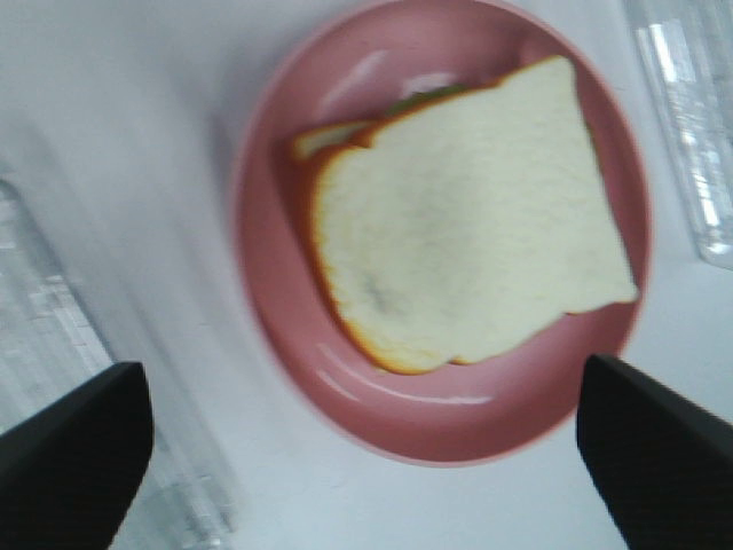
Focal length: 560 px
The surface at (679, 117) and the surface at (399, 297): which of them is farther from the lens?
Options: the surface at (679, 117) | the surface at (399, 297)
the surface at (679, 117)
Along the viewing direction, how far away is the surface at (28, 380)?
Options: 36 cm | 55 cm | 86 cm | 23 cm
23 cm
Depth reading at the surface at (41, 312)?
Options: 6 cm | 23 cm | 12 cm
23 cm
